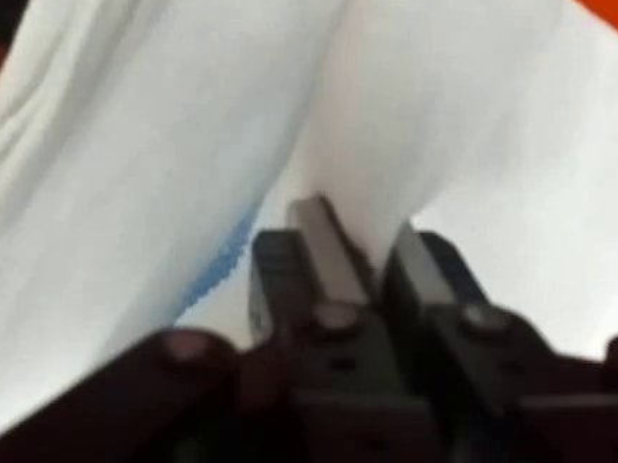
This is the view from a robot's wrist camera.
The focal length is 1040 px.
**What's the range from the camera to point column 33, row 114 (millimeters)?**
roughly 191 millimeters

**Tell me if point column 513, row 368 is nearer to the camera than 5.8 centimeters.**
no

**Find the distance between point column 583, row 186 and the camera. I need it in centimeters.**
roughly 22.4 centimeters

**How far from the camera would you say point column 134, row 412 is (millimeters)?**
roughly 109 millimeters

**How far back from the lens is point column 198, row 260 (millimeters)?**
roughly 217 millimeters

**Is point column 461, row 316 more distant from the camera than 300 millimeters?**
no

